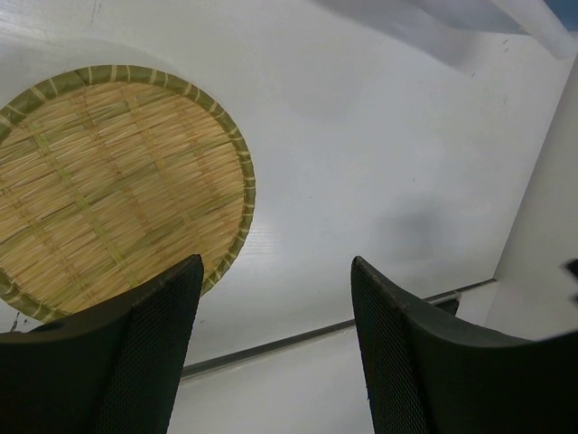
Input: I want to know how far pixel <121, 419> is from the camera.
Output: 8.0 cm
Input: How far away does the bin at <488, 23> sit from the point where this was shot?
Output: 33.6 cm
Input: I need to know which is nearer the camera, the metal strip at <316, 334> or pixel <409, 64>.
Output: Pixel <409, 64>
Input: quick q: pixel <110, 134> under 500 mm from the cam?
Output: Yes
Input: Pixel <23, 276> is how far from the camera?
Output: 20.5 cm
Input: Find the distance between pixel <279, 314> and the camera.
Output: 38.1 cm
